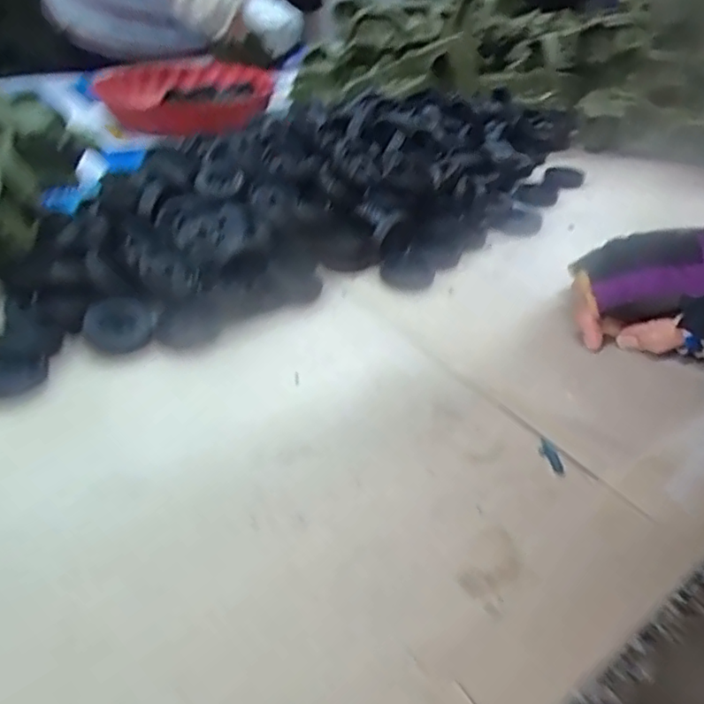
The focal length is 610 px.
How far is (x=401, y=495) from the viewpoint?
31.6 cm

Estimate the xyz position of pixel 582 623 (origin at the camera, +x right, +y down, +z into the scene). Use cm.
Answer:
(9.9, 11.7, 26.1)

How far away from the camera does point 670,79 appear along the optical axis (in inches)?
29.73

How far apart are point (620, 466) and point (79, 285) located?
0.37 metres

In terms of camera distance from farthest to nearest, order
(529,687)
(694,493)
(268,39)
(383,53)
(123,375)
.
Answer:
(268,39) → (383,53) → (123,375) → (694,493) → (529,687)

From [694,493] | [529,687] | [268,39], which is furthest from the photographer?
[268,39]

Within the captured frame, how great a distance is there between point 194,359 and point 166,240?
0.11 meters

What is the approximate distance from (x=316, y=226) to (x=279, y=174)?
8.9 cm

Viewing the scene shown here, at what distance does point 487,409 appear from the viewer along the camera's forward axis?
0.38 m

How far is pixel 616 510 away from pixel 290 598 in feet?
0.56

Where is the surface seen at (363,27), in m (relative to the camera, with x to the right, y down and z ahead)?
(0.015, -0.441, 0.827)

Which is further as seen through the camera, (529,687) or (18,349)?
(18,349)

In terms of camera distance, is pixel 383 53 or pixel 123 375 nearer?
pixel 123 375

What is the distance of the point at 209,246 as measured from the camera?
1.573ft

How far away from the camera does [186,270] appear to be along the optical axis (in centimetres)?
46.1

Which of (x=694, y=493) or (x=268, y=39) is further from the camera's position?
(x=268, y=39)

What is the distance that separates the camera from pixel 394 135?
62.1 centimetres

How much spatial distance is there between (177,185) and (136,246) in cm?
9.1

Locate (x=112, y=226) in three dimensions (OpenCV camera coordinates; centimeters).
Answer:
(-18.4, -9.6, 46.7)

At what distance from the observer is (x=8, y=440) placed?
0.35 m

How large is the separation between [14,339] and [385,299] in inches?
10.38

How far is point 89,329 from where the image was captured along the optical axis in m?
0.41

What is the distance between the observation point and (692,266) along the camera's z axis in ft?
1.28
